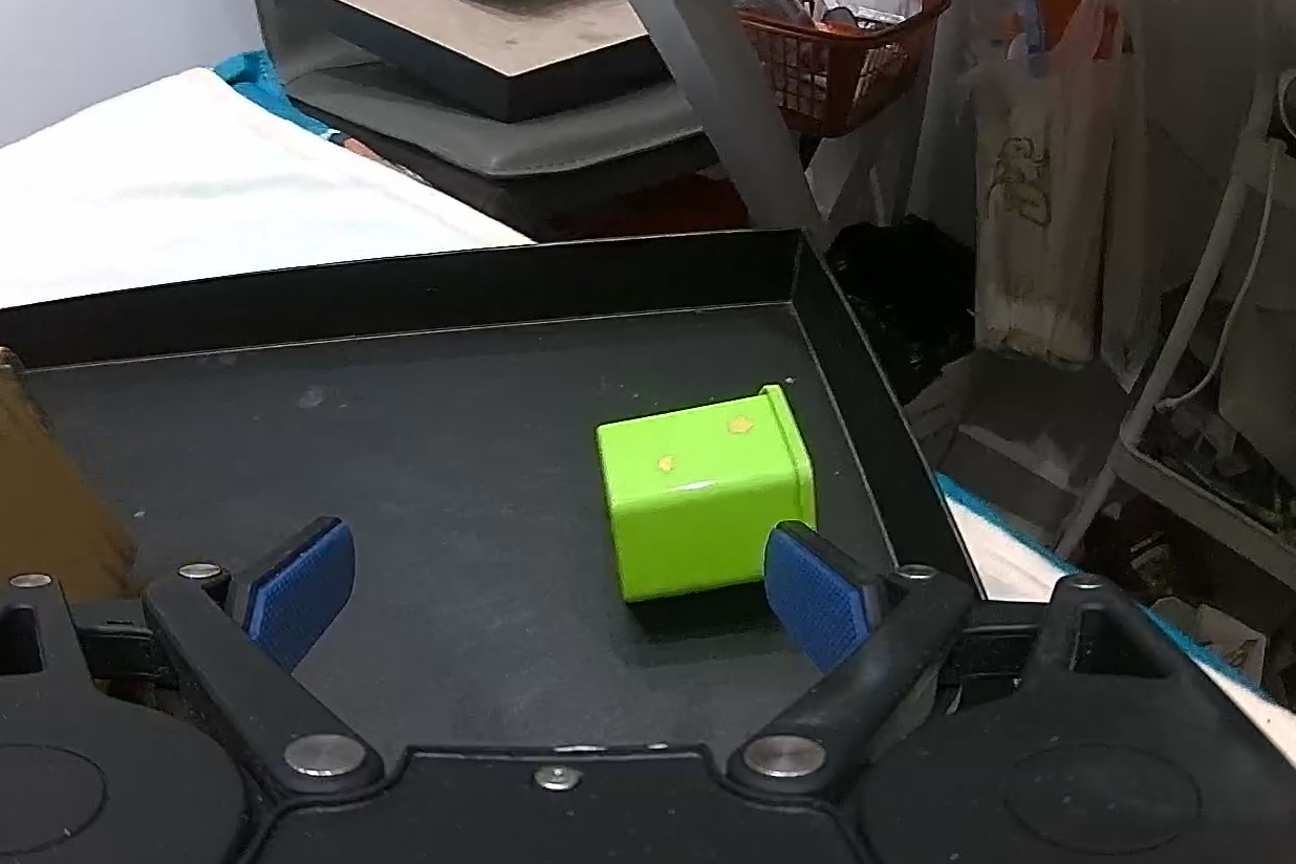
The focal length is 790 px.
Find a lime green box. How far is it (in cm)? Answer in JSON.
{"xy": [704, 490], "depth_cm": 18.1}
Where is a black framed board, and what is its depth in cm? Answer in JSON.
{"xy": [494, 39], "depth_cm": 63.7}
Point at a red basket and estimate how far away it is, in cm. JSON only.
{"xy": [840, 60], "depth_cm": 45.7}
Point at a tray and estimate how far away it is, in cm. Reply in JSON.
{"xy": [431, 427], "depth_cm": 26.6}
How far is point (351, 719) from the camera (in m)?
0.18
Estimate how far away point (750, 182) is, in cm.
55.2
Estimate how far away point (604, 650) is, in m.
0.20
